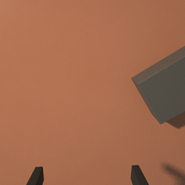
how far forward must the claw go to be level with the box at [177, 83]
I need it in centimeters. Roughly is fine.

9

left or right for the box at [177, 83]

right

